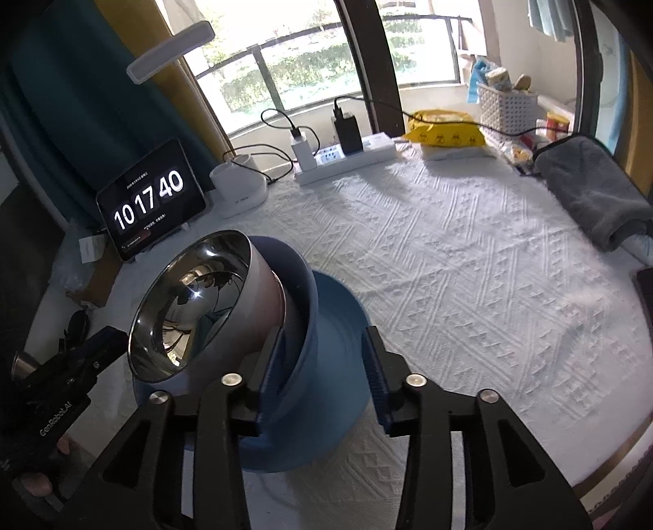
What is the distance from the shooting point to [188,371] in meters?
0.096

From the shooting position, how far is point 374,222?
0.314 m

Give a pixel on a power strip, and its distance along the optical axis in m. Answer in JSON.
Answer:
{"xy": [347, 159], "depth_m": 0.401}

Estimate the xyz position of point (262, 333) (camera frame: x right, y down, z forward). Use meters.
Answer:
(-0.031, 0.034, 0.122)

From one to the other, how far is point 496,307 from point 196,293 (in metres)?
0.264

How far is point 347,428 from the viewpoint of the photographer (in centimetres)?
14.3

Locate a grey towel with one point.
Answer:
(592, 192)

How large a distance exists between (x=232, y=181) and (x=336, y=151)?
0.648 ft

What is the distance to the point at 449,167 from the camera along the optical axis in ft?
1.129

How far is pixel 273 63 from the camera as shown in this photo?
134.7 cm

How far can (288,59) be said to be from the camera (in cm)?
133.9

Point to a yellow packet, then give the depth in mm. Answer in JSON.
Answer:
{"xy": [445, 131], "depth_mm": 326}

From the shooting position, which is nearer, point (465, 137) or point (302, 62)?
point (465, 137)

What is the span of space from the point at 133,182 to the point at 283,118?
1.570 metres

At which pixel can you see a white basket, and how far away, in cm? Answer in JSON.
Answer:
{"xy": [506, 106], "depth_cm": 27.2}

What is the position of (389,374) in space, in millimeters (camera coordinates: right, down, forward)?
(23, 38, 80)

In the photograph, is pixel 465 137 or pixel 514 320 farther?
pixel 465 137

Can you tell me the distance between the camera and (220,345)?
10.4 centimetres

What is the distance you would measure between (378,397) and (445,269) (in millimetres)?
199

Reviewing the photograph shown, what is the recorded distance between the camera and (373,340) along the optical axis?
10.2cm

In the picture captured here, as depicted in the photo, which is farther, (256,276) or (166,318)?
(166,318)
